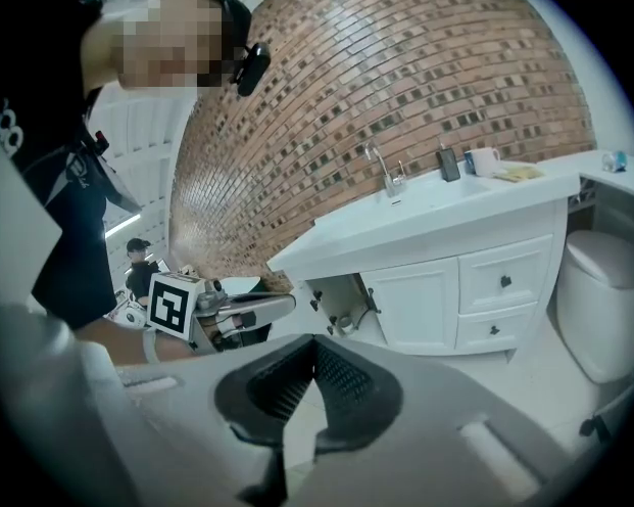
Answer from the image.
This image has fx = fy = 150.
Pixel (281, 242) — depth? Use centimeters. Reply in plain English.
The z-distance from the camera to pixel (281, 242) is 129.2 centimeters.
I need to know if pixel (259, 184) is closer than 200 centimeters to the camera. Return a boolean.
true
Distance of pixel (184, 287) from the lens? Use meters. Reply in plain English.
Looking through the camera, pixel (184, 287) is about 0.138 meters away.
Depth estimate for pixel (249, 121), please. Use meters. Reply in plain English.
From the lens, pixel (249, 121) is about 0.830 meters away.
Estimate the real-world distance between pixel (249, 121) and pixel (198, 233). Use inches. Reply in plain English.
The real-world distance between pixel (249, 121) and pixel (198, 233) is approximately 73.7 inches.
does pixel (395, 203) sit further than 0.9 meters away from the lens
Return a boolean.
false
